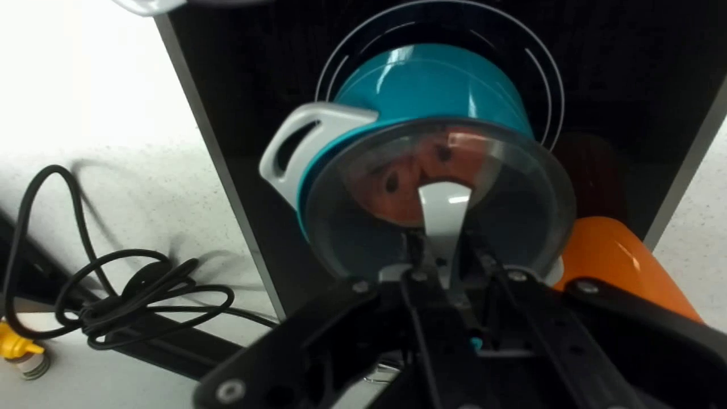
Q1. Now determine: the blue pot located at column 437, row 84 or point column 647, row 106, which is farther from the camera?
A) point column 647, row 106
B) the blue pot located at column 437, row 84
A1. A

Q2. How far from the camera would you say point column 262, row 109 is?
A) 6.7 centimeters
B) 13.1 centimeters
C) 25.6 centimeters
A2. C

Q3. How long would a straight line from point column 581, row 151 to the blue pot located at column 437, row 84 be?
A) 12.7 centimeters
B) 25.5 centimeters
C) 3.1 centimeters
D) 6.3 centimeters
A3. A

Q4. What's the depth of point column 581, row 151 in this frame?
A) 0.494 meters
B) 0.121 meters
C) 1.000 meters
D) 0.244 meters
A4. D

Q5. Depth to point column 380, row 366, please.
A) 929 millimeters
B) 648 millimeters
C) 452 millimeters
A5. C

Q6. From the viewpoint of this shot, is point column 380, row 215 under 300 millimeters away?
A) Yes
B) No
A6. A

